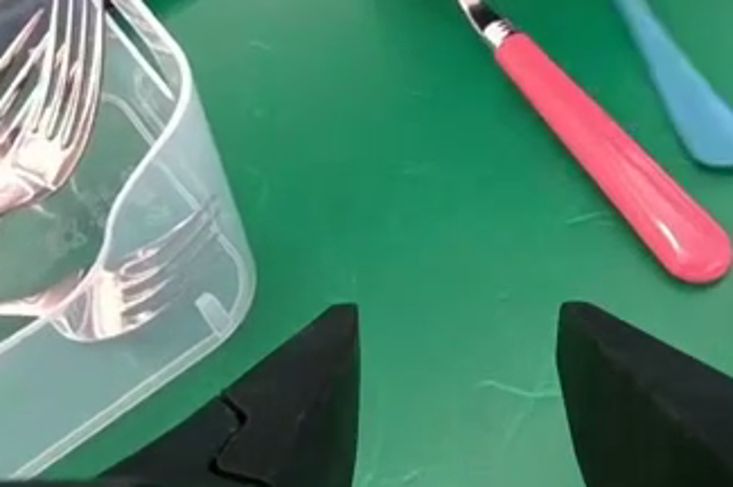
To extend this photo's scene beyond the gripper, continuing away from the red-handled fork at pixel 589,156, should I add canvas on the right or left edge?
=> left
From the camera's view, which side of the gripper, left or right, is the same side the blue-handled metal fork at pixel 655,64 is on?
=> right
